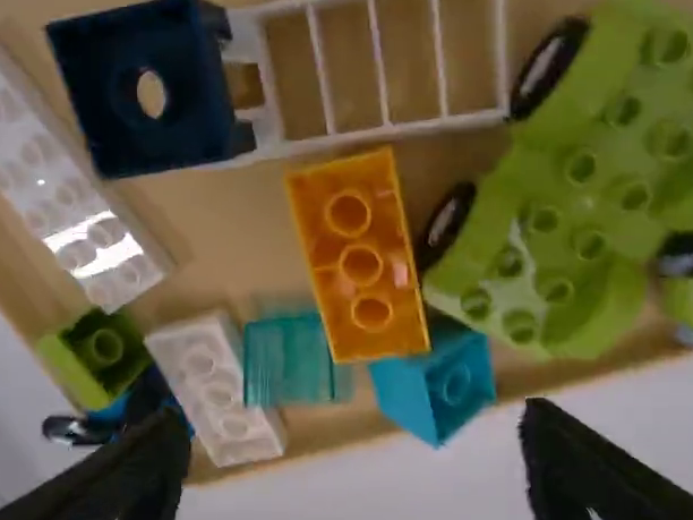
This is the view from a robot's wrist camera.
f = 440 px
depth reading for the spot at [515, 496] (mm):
192
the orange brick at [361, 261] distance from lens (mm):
135
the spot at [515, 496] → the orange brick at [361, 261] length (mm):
139
